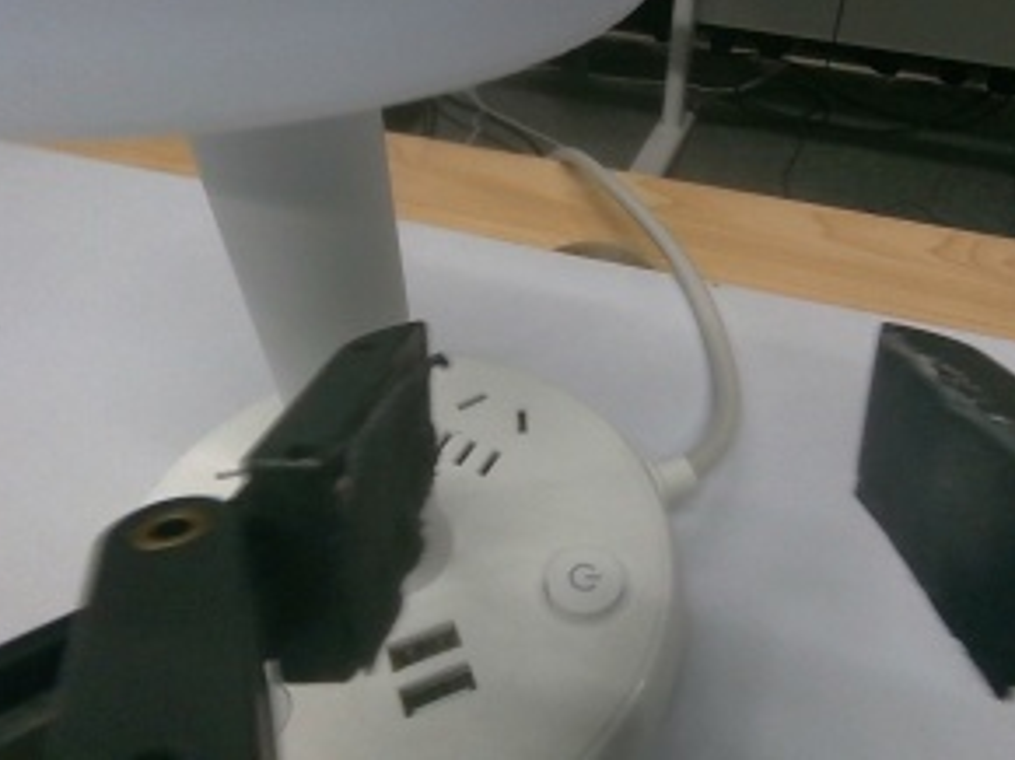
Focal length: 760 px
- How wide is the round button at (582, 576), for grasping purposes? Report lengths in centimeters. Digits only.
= 1.5
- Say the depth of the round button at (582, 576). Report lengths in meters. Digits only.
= 0.150
